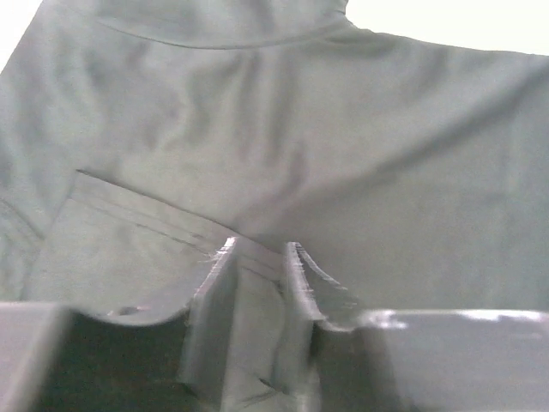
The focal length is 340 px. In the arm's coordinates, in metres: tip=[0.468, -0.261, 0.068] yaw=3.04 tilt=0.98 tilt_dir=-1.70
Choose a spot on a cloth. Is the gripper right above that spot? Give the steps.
Cloth: at (170, 126)
Where the gripper would land: (261, 246)
Gap right in the picture ~ -0.055 m
Gap up in the picture ~ 0.070 m
Picture right, in the arm's axes = (cos(yaw), sin(yaw)) = (cos(3.04), sin(3.04)) = (-0.995, 0.101)
Picture up, in the arm's axes = (-sin(yaw), cos(yaw)) = (-0.101, -0.995)
Move = gap right * picture right + gap up * picture up = -0.055 * (-0.995, 0.101) + 0.070 * (-0.101, -0.995) = (0.048, -0.075) m
New position = tip + move = (0.468, -0.261) + (0.048, -0.075) = (0.516, -0.336) m
Distance to move = sqrt(0.048**2 + (-0.075)**2) = 0.089 m
Lined up (within 0.02 m)? 0.089 >= 0.02, so no
